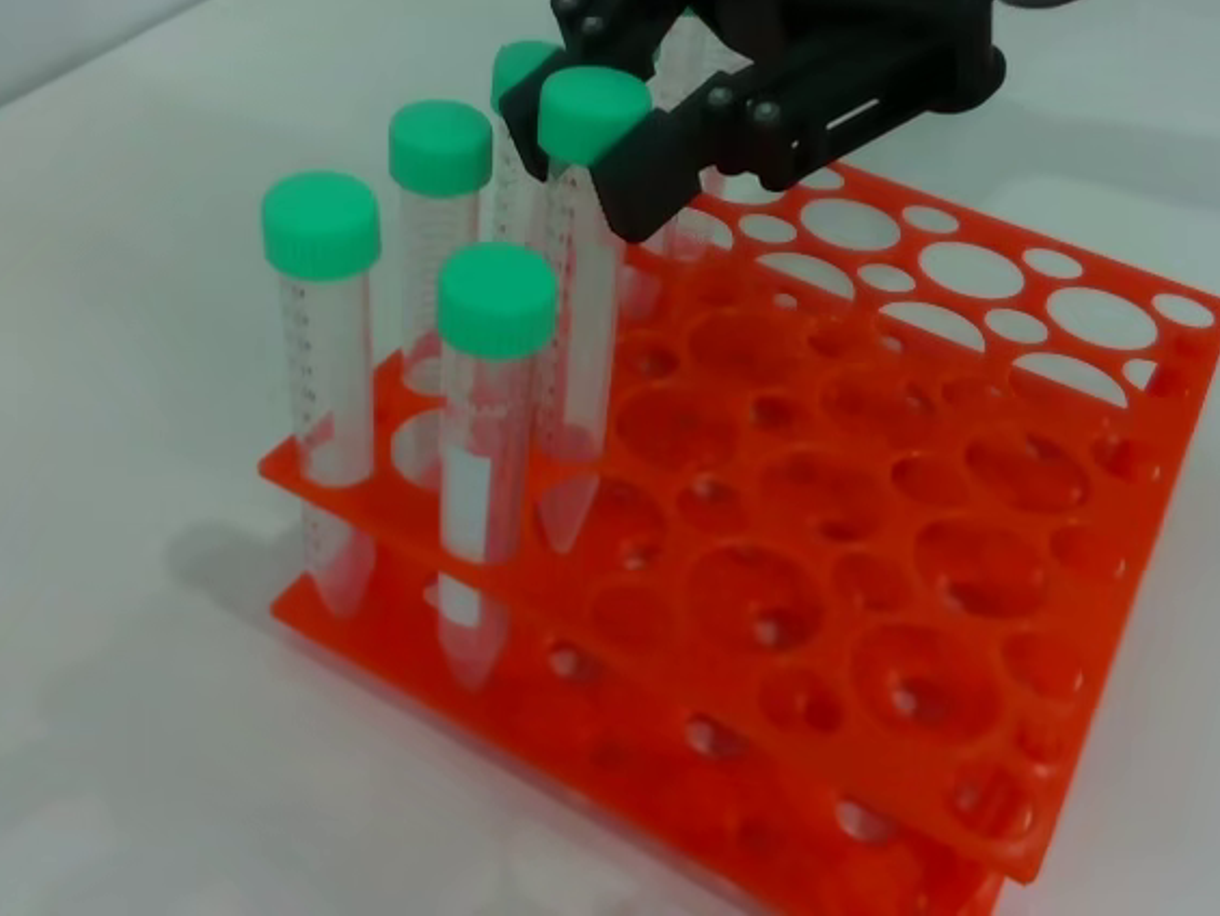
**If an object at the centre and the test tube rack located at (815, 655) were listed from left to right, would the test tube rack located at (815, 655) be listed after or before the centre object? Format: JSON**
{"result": "after"}

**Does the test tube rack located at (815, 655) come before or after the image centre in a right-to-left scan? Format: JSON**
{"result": "before"}

